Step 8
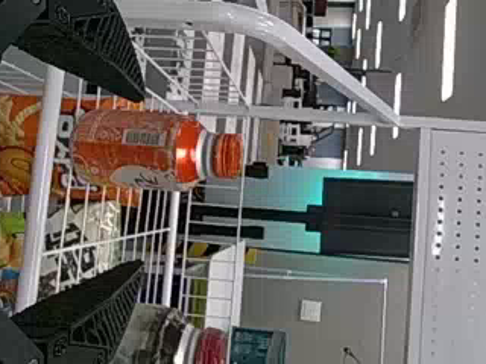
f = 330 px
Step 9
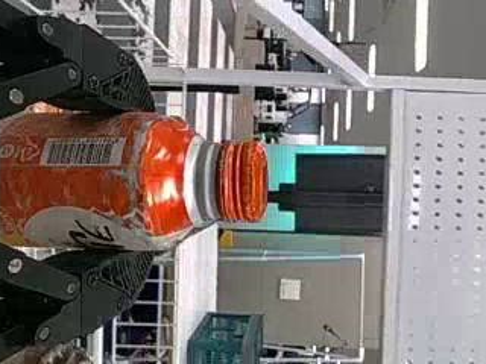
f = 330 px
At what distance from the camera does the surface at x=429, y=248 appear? I'd estimate 36.3 cm.
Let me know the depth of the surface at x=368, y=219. Its depth is about 130.4 cm.
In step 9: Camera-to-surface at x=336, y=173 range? It's roughly 130.6 cm from the lens.
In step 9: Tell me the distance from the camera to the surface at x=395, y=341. Its depth is about 36.7 cm.
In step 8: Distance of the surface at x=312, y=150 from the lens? Maybe 804.9 cm.
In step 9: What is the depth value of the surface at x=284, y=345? Approximately 200.8 cm.
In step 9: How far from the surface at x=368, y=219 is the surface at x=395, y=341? roughly 99.5 cm
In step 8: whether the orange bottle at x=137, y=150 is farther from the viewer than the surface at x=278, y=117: nope
